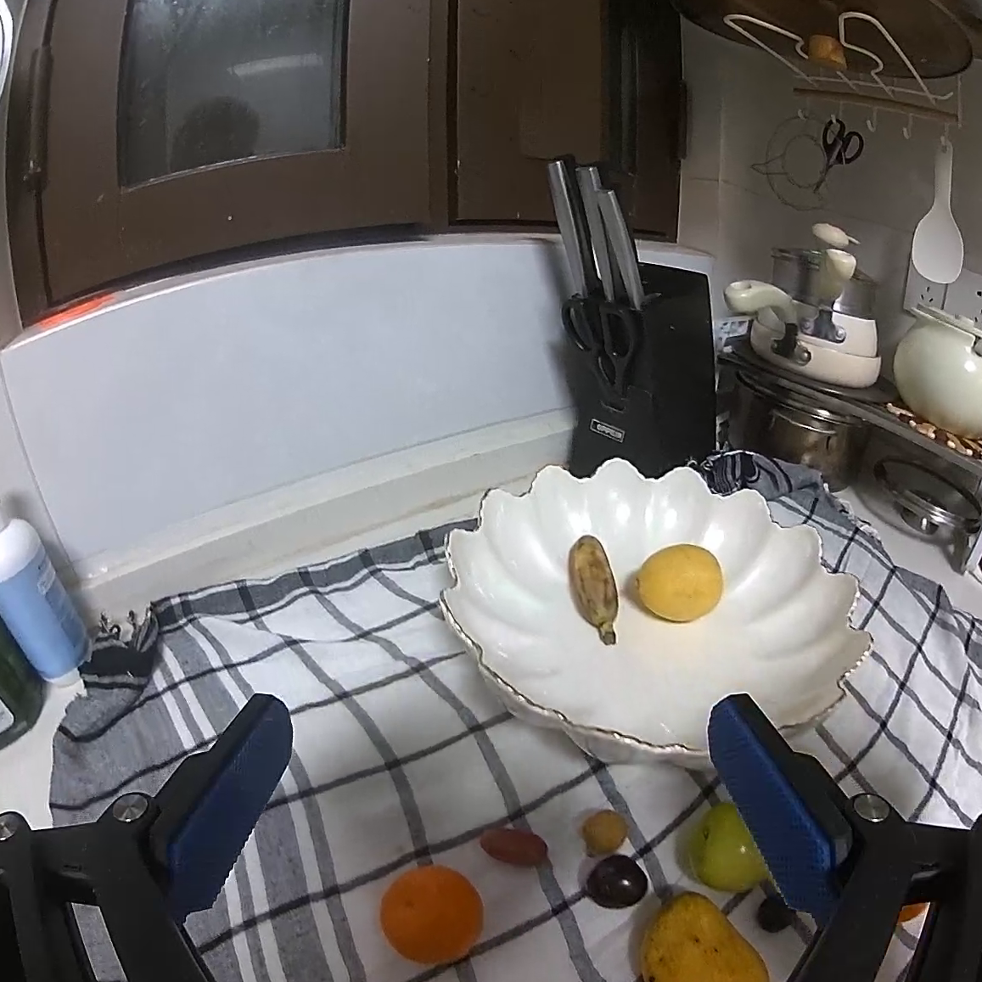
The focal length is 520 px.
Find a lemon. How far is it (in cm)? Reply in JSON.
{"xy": [682, 577], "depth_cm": 34.0}
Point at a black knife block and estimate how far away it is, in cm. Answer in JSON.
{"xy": [664, 420], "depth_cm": 47.8}
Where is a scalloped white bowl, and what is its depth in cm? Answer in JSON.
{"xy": [640, 696], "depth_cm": 31.6}
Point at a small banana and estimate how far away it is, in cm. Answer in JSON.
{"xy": [588, 566], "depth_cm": 38.0}
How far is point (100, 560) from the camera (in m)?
0.346
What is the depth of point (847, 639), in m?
0.279
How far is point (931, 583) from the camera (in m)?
0.376
